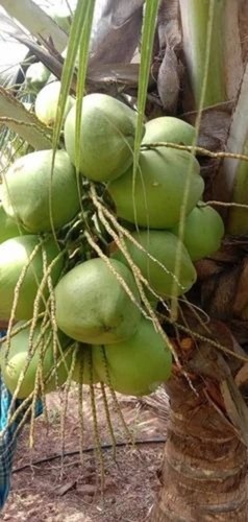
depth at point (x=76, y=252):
7.5 ft
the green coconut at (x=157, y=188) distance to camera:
7.3 ft
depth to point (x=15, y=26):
9.2 ft
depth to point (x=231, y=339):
9.5 ft
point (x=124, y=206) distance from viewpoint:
7.4 ft
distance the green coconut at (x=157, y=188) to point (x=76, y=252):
0.8 ft
